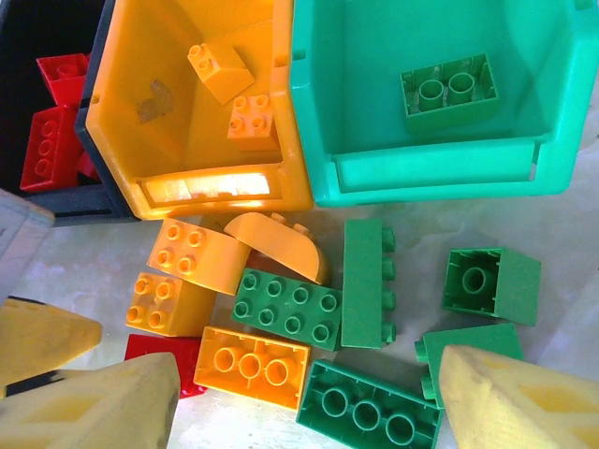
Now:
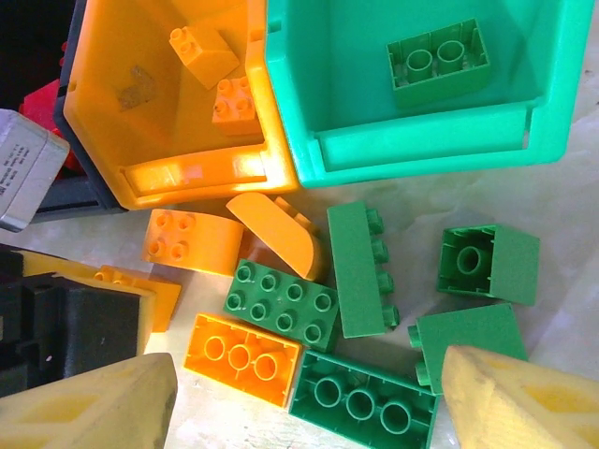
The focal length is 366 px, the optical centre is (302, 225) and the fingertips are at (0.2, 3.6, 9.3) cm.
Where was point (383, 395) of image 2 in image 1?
[388, 407]
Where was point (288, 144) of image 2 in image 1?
[305, 165]
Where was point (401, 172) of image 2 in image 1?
[412, 197]
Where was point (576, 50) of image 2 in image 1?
[583, 94]
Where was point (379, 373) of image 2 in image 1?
[385, 385]
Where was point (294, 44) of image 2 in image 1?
[316, 71]
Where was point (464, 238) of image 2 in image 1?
[470, 259]
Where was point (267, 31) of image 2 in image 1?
[291, 58]
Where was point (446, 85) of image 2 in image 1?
[457, 115]
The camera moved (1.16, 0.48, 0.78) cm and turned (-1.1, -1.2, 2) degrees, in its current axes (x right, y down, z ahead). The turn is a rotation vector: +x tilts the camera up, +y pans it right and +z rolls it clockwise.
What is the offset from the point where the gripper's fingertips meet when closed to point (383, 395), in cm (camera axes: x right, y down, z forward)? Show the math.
Same point in image 1: (388, 407)
Lens distortion: small, but there's too little parallax to triangulate reliably
Depth ≈ 16.9 cm
Right of the camera = (x − centre x) × depth ÷ focal length = (383 − 302) × 16.9 ÷ 366 = 3.7 cm
Down from the camera = (y − centre y) × depth ÷ focal length = (395 − 225) × 16.9 ÷ 366 = 7.8 cm
Offset = (right, down, depth) − fingertips = (3.7, 7.8, 16.9) − (0.2, 3.6, 9.3) = (3.5, 4.2, 7.6) cm
Would the fingertips close on that exact spot? no
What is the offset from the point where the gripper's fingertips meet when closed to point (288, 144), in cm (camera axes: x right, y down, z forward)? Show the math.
Same point in image 1: (305, 165)
Lens distortion: small
With the camera's turn undone = (305, 165) rotated by (1.1, 1.2, -2) degrees = (310, 158)
Disparity in x = 310 − 288 = 22 px
Pixels from centre = 310 − 302 = 8 px
Depth = (focal length × move right − pixels from centre × move ahead) ÷ disparity = (366 × 1.16 − 8 × 0.78) ÷ 22 = (424.56 − 6.24) ÷ 22 = 418.32 ÷ 22 = 19.0 cm
Right of the camera = (x − centre x) × depth ÷ focal length = (288 − 302) × 19.0 ÷ 366 = -0.7 cm
Down from the camera = (y − centre y) × depth ÷ focal length = (144 − 225) × 19.0 ÷ 366 = -4.2 cm
Offset = (right, down, depth) − fingertips = (-0.7, -4.2, 19.0) − (0.2, 3.6, 9.3) = (-0.9, -7.8, 9.7) cm
Would the fingertips close on that exact spot? no
